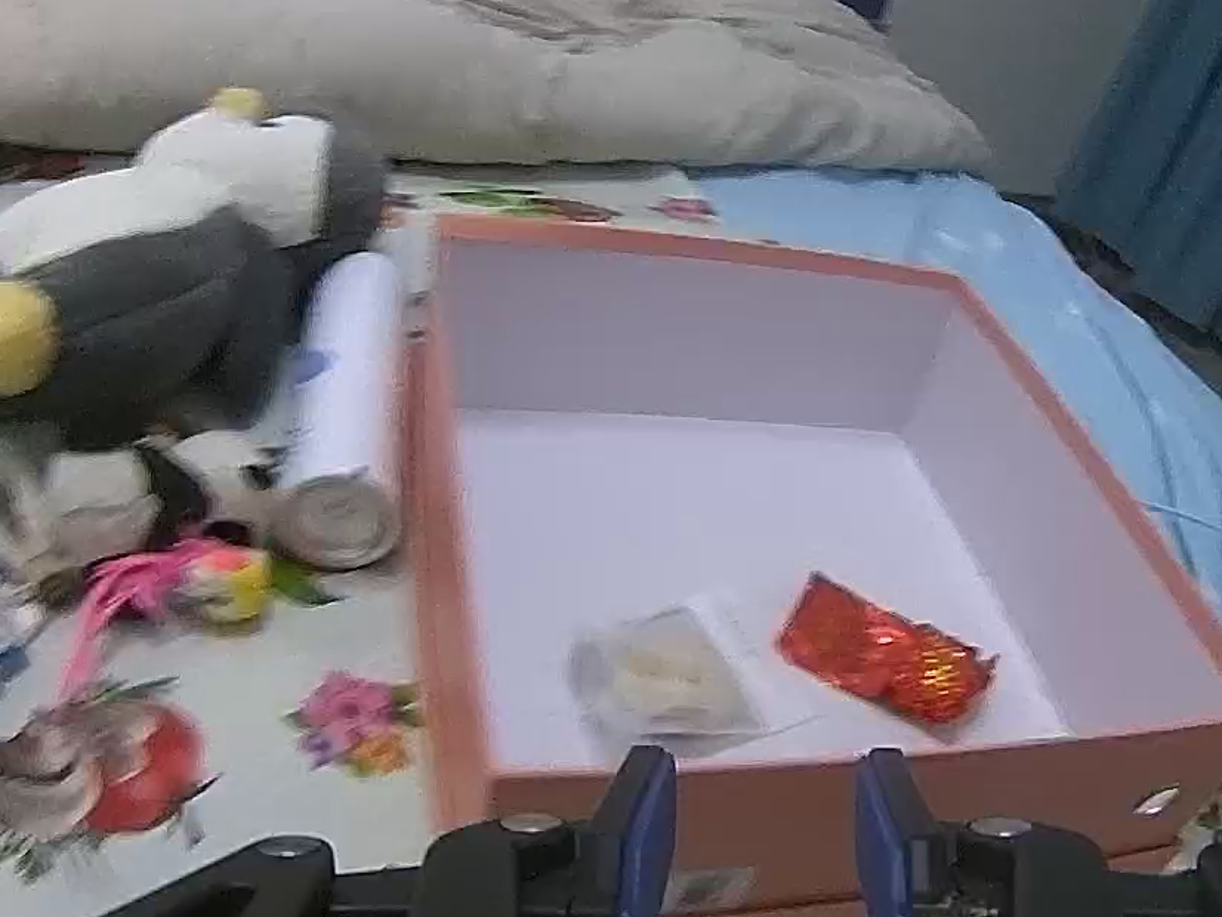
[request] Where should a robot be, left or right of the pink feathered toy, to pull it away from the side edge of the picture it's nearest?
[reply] Right
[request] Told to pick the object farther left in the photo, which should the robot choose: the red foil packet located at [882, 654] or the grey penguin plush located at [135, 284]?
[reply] The grey penguin plush
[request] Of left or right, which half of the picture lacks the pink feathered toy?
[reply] Right
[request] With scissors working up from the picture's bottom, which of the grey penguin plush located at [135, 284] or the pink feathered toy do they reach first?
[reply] The pink feathered toy
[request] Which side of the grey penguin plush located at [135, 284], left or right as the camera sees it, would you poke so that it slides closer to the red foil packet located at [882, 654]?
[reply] Left
